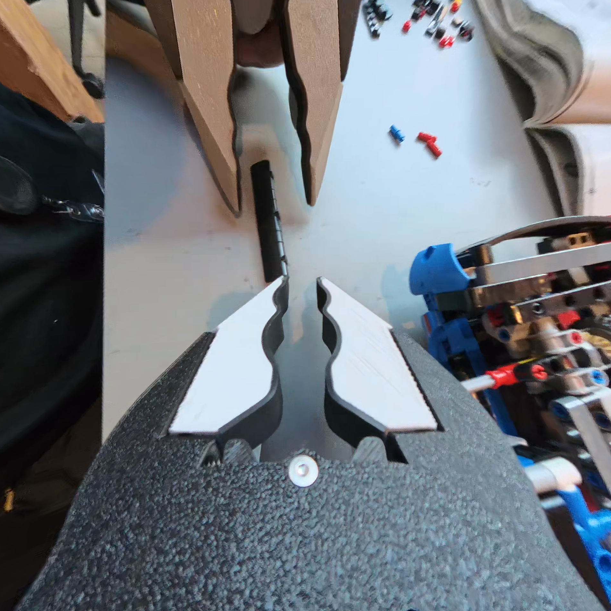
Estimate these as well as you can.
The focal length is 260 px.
| proximity winner the car near 530,330 vs the dark bag near 48,264 | the car |
| the spot at pixel 506,242 depth (from camera) | 20 centimetres |
| lens-to-spot at pixel 97,102 distance | 99 centimetres |
| spatial distance the dark bag near 48,264 to the spot at pixel 150,318 | 6 centimetres |
